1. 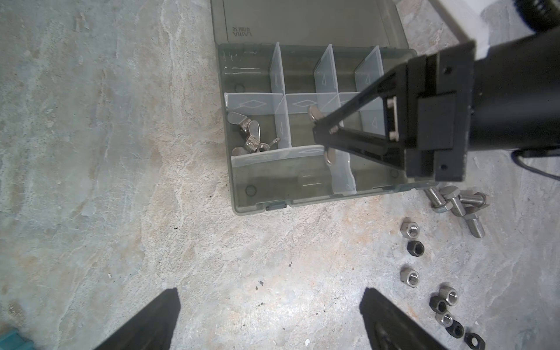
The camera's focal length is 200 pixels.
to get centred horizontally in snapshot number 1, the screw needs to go left.
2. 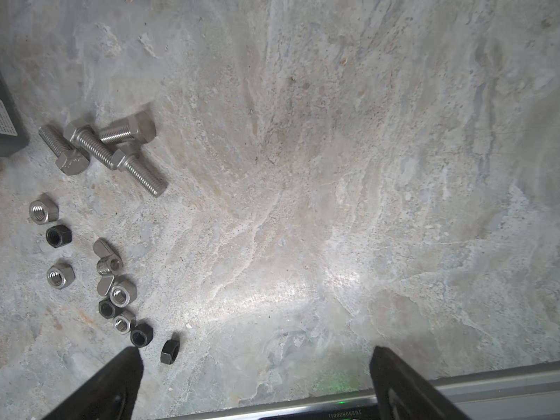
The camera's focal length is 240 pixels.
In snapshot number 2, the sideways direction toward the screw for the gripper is left.
